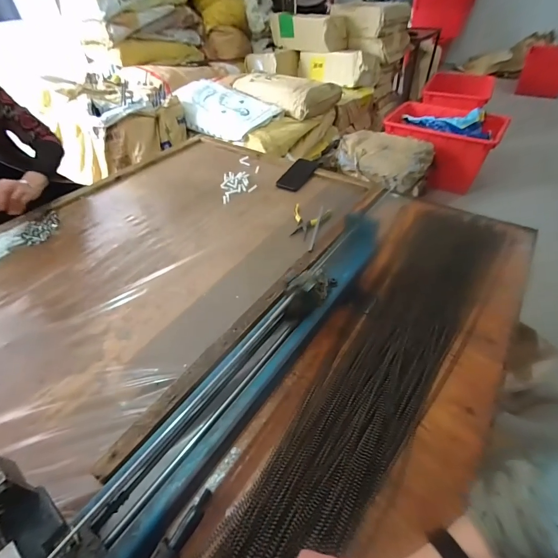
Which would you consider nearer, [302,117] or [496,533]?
[496,533]

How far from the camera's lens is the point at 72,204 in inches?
37.95

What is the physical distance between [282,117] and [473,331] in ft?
6.14

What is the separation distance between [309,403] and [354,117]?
261.1cm

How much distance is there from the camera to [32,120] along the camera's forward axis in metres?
0.98

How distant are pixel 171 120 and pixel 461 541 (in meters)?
2.30

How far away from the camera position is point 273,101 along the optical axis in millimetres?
2137

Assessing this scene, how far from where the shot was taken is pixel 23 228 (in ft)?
2.83

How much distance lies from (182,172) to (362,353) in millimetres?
869

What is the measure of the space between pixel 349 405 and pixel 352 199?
25.17 inches

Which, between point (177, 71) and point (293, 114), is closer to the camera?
point (293, 114)

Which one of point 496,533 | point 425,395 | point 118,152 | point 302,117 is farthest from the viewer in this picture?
point 302,117

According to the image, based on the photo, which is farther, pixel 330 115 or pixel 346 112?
pixel 346 112

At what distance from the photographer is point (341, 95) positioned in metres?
2.20

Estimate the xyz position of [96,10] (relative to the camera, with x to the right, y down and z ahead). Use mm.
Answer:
(-1163, -1711, 1996)

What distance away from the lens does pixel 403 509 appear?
0.40m

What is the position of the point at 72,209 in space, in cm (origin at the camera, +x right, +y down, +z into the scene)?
(-62.5, -20.9, 94.5)

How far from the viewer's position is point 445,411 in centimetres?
49.3

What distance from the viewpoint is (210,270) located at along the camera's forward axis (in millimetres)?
753

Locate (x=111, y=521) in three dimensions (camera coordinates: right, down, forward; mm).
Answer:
(-185, 267, 344)

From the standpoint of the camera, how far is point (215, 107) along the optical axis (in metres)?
1.97

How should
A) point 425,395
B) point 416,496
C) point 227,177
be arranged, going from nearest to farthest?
point 416,496
point 425,395
point 227,177

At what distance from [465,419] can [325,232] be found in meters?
0.55
